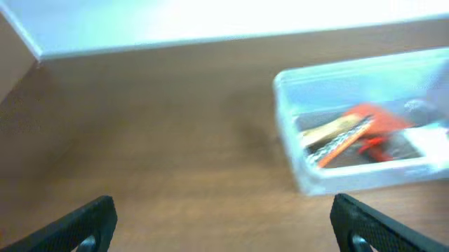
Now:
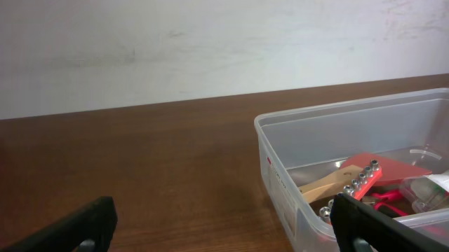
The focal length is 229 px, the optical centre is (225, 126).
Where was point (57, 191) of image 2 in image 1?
[115, 124]
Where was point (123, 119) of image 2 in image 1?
[152, 56]
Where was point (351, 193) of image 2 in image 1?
[343, 139]
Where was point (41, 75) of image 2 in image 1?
[71, 11]
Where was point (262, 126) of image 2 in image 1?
[280, 81]
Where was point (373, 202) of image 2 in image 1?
[361, 144]
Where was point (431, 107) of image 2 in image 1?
[439, 65]
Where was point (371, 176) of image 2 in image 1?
[364, 127]
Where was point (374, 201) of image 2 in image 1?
[362, 144]
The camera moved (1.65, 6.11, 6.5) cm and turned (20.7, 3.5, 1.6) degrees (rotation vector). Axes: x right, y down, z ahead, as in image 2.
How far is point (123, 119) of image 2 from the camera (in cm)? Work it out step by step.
In image 1: (152, 56)
Lens distortion: small
Without the rotation = (152, 56) rotated by (-20.7, -3.5, -1.6) degrees = (139, 142)
Disparity in y = 142 - 119 = 23 px
Pixels from centre = 142 - 126 = 16 px
Depth = (focal length · move down - pixels from centre · move ahead) / disparity = (229 · 6.11 - 16 · 6.5) / 23 = (1399.19 - 104) / 23 = 1295.19 / 23 = 56.3 cm
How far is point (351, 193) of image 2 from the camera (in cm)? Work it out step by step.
In image 1: (343, 139)
Lens distortion: small
Without the rotation = (343, 139) rotated by (-20.7, -3.5, -1.6) degrees = (337, 222)
Disparity in y = 222 - 193 = 29 px
Pixels from centre = 222 - 126 = 96 px
Depth = (focal length · move down - pixels from centre · move ahead) / disparity = (229 · 6.11 - 96 · 6.5) / 29 = (1399.19 - 624) / 29 = 775.19 / 29 = 26.7 cm
